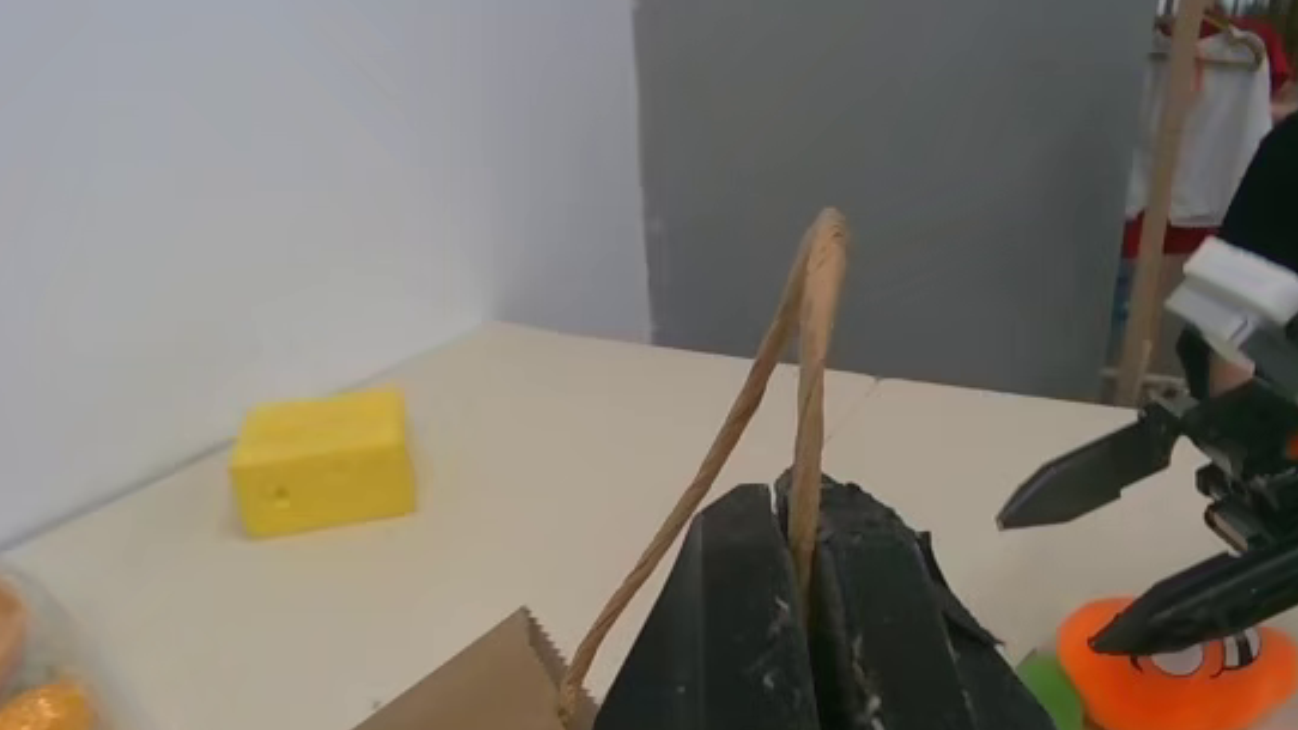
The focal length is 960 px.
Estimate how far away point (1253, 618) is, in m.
0.30
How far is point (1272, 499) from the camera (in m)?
0.30
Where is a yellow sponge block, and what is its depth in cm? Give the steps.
Pixel: (314, 460)
Opposite edges: (233, 475), (409, 451)
Size in pixels = sqrt((409 - 233)^2 + (475 - 451)^2) = 178 px
Real size: about 10.5 cm
Distance from the camera = focal length * real size / size in pixels = 960 * 10.5 / 178 = 56.6 cm
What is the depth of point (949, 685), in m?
0.06
